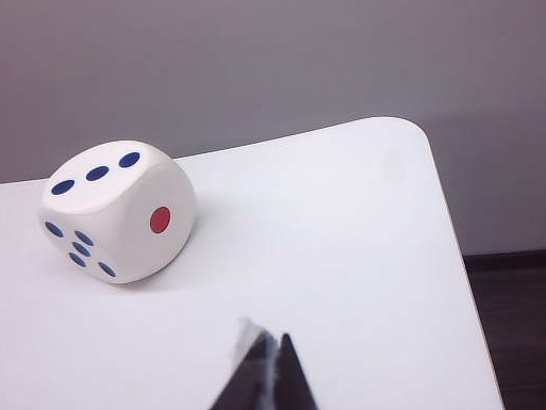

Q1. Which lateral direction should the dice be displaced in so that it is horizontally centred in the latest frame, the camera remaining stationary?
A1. right

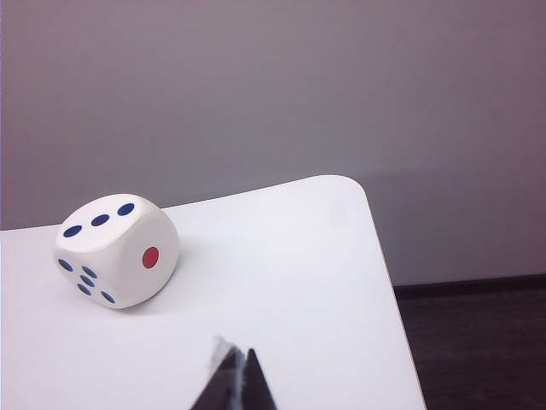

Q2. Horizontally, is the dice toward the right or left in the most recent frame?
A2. left

